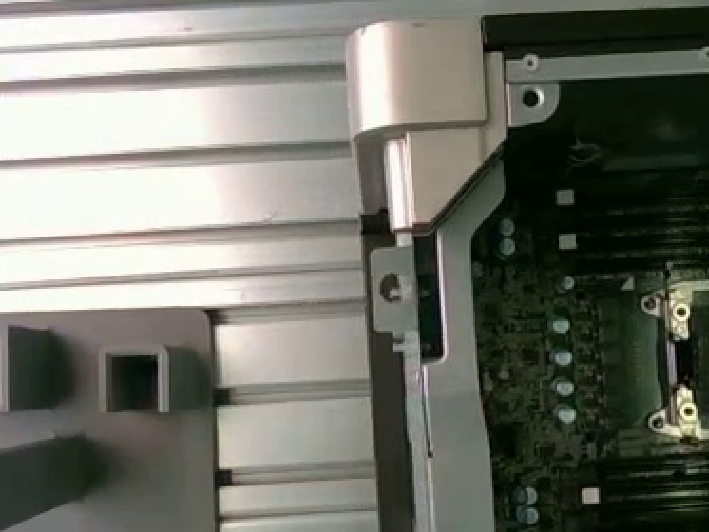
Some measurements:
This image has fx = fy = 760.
If I'm looking through this camera, how far away is pixel (582, 314), in centimetres? Round it.
35 cm

Determine whether pixel (702, 407) is positioned at a distance of less than 10 cm from the camera. True or false?
false

What is the depth value of pixel (550, 284), in centimetres? Round it.
35 cm

what is distance between pixel (550, 284) and pixel (664, 280)
In centimetres, please. Round it.
5 cm

Please tell me the depth of pixel (400, 384) as seen from the camera. In centimetres, please. Round it.
35 cm

